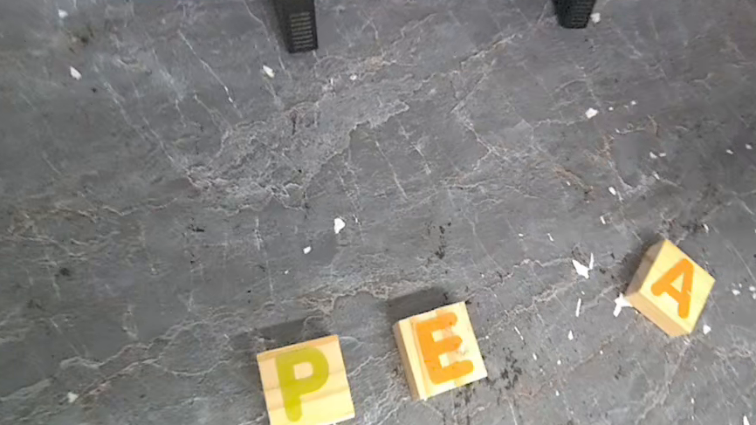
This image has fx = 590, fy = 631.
Input: Toward the wooden block at [436, 336], how far does the yellow letter at [308, 354] need to go in each camera direction: left/right, up/down, forward/back?
Output: Right: 4.7 cm, up: 0.5 cm and forward: 1.5 cm
Input: With the gripper camera view in mind, would the wooden block at [436, 336] be wider than 2 cm?
Output: Yep
